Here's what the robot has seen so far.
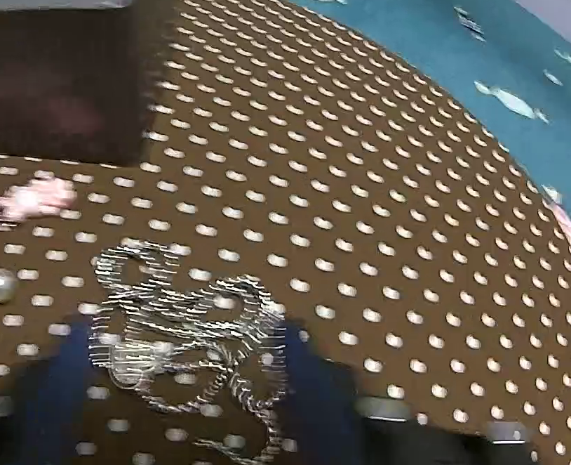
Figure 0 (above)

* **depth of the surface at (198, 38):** 21.9 cm.
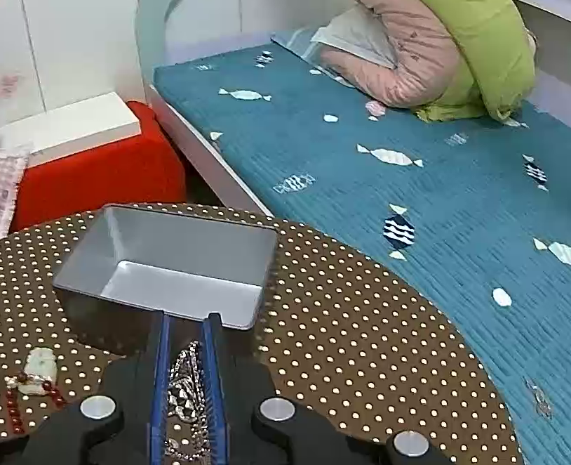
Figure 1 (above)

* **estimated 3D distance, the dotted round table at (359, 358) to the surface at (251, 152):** 81.0 cm.
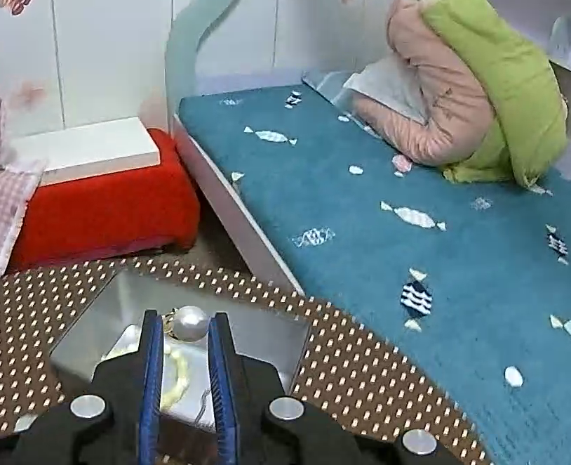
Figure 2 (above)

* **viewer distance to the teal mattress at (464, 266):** 90.8 cm.
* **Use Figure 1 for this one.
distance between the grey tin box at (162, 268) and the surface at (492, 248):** 71.4 cm.
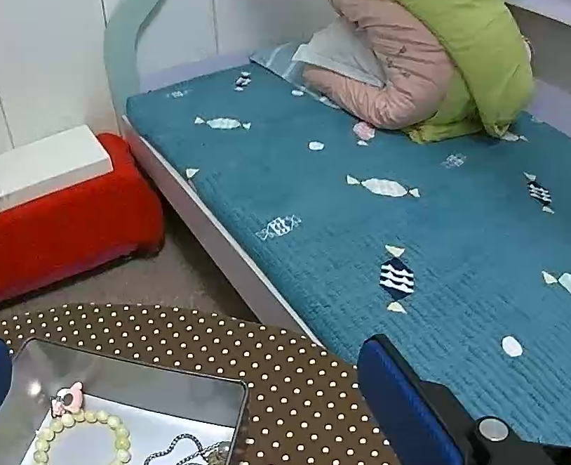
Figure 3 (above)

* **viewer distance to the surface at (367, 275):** 77.7 cm.
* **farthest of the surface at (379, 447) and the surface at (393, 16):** The surface at (393, 16).
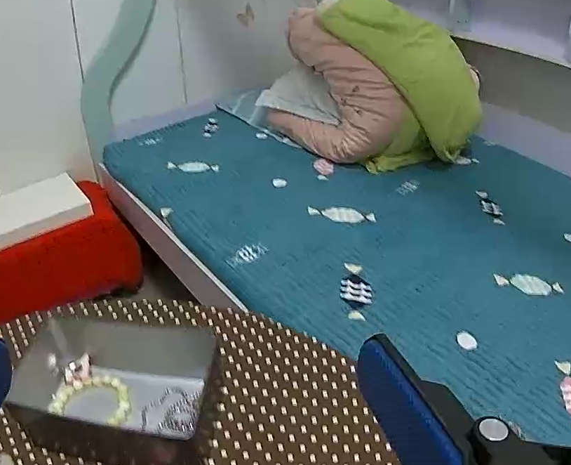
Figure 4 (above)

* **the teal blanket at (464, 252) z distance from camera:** 96.4 cm.
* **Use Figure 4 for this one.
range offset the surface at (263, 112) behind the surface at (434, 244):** 54.7 cm.
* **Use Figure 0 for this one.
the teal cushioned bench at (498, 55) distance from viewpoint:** 88.9 cm.
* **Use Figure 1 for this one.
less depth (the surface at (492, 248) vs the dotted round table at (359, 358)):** The dotted round table at (359, 358).
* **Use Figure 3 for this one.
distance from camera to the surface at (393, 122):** 115.1 cm.
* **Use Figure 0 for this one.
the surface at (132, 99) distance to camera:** 13.3 cm.
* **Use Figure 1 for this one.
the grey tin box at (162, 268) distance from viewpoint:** 36.5 cm.
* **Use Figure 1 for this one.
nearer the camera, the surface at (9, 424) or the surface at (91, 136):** The surface at (9, 424).
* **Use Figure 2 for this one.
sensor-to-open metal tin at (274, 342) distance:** 25.9 cm.
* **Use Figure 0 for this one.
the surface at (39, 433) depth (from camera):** 6.2 cm.
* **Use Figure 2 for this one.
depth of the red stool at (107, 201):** 120.0 cm.
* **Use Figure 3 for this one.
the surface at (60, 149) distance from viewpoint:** 119.4 cm.
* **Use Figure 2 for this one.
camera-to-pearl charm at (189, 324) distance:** 13.0 cm.
